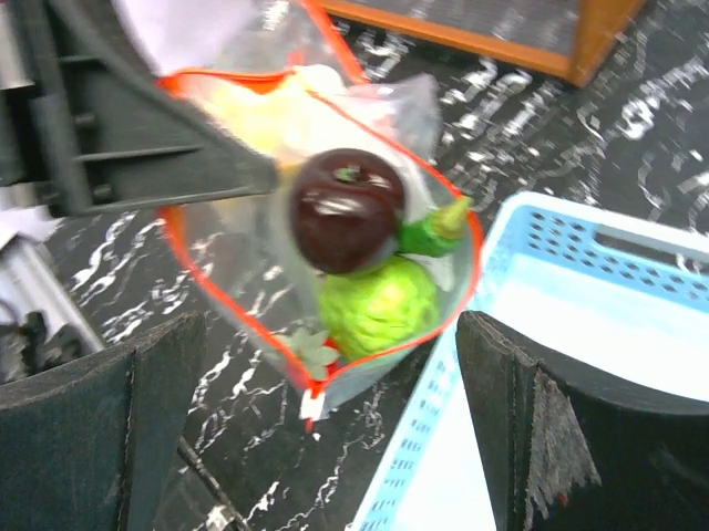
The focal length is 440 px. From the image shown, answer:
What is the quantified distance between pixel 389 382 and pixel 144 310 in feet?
1.02

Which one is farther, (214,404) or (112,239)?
(112,239)

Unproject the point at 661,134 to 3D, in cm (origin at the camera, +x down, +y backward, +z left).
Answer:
(-12.6, -40.1, -28.6)

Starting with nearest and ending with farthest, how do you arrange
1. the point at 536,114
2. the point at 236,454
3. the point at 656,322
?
the point at 656,322 → the point at 236,454 → the point at 536,114

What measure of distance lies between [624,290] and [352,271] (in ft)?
0.86

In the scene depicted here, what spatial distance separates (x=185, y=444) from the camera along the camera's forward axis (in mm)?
427

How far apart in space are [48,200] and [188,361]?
0.10 metres

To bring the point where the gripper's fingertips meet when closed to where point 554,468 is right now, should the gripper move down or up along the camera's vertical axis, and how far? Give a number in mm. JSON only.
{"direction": "down", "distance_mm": 21}

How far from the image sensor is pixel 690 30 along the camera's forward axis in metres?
0.43

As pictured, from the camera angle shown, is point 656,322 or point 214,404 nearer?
point 656,322

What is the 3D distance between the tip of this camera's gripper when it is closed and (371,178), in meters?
0.09

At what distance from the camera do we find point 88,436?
0.257ft

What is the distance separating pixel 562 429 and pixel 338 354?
6.99 inches

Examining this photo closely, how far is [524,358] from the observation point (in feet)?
0.32

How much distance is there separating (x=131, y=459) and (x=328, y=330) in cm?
16.7

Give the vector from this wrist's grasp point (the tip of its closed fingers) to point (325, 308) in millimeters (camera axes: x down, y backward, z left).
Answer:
(6, -106, 10)

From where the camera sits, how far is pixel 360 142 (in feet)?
0.71

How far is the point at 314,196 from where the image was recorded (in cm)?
20.4

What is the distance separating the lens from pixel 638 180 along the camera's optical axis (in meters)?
0.39

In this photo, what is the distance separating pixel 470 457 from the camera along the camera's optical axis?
34.3cm

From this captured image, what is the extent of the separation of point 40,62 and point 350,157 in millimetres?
130

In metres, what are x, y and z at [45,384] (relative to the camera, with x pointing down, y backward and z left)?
(0.022, -0.081, 0.058)

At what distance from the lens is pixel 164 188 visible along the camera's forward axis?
19.2 cm

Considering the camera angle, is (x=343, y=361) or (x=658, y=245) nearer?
(x=343, y=361)

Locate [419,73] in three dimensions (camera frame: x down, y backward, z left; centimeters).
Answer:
(-23.7, -52.4, -7.7)

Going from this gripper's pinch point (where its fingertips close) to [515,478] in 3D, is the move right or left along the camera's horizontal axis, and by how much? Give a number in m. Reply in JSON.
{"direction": "right", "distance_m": 0.045}

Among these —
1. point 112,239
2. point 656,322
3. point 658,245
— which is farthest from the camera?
point 112,239
